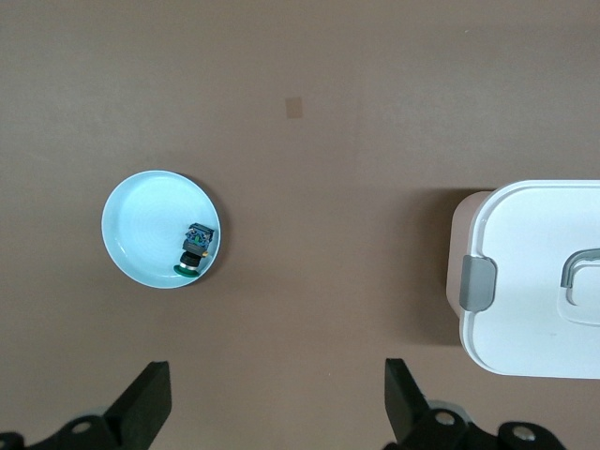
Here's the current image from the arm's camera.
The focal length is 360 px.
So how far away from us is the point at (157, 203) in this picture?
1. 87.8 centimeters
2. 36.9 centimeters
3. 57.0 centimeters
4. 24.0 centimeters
3. 57.0 centimeters
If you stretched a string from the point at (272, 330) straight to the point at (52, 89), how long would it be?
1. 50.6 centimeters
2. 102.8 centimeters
1. 50.6 centimeters
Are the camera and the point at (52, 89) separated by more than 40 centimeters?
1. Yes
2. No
1. Yes
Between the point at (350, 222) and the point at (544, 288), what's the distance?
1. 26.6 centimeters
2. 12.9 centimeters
1. 26.6 centimeters
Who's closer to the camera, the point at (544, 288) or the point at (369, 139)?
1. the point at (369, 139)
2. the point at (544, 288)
2. the point at (544, 288)
